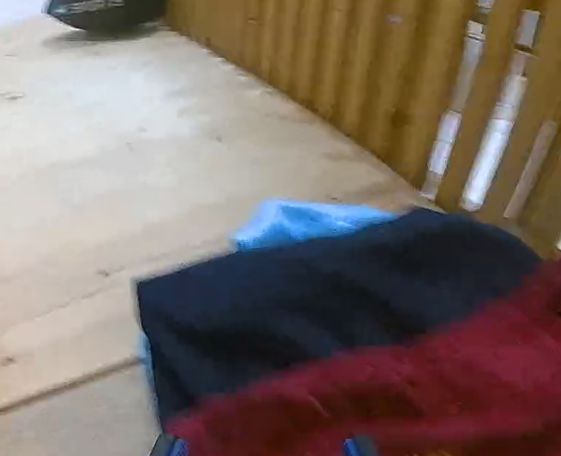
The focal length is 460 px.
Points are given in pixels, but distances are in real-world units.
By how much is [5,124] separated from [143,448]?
50.3cm

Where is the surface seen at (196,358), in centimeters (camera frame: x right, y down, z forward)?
(-3.4, 5.2, 17.7)

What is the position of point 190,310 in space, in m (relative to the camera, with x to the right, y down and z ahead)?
(-0.039, 0.034, 0.191)

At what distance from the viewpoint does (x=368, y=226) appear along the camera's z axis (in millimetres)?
220

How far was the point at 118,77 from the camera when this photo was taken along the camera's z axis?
2.182ft

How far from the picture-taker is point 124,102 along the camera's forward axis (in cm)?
58.3

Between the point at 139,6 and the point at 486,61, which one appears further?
the point at 139,6

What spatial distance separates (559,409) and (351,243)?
0.384 feet

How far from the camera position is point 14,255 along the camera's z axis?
0.33m

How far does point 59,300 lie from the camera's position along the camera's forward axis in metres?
0.29

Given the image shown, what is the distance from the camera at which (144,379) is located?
0.830ft

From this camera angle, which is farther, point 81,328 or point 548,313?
point 81,328

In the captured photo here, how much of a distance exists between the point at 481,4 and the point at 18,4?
4.172 ft

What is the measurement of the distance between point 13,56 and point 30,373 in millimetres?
823

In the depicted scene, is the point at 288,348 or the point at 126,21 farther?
the point at 126,21

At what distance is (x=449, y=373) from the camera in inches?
6.32

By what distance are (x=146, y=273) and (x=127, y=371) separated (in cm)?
8.8

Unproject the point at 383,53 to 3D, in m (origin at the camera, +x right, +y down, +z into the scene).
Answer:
(0.109, -0.192, 0.466)

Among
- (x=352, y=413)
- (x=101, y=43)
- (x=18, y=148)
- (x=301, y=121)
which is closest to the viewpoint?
(x=352, y=413)

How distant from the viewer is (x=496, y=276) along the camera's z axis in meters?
0.21

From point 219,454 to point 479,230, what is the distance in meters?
0.18

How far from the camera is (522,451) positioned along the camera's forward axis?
14.1 centimetres

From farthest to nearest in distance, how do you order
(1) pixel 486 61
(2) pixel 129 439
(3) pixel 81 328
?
(1) pixel 486 61
(3) pixel 81 328
(2) pixel 129 439
